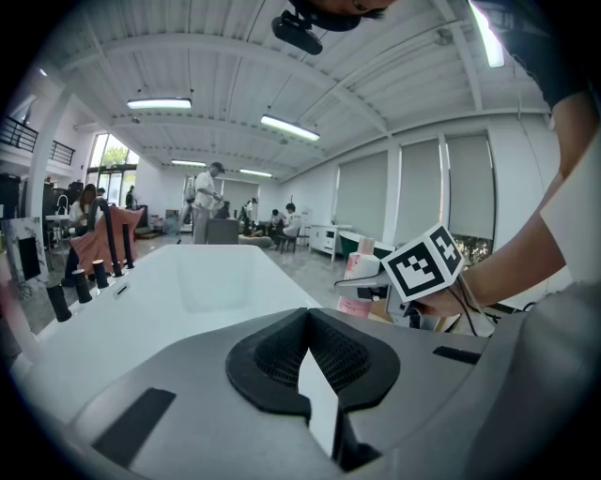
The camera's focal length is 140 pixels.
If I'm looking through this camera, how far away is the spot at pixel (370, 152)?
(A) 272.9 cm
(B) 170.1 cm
A
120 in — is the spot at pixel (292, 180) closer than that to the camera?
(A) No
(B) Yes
A
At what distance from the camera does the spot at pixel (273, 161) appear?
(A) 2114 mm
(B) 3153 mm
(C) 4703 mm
C
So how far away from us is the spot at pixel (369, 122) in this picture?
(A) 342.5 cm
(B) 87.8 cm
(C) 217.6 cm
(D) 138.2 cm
C
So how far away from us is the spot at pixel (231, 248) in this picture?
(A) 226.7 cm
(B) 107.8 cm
B
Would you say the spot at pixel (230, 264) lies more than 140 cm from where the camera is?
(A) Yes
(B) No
B
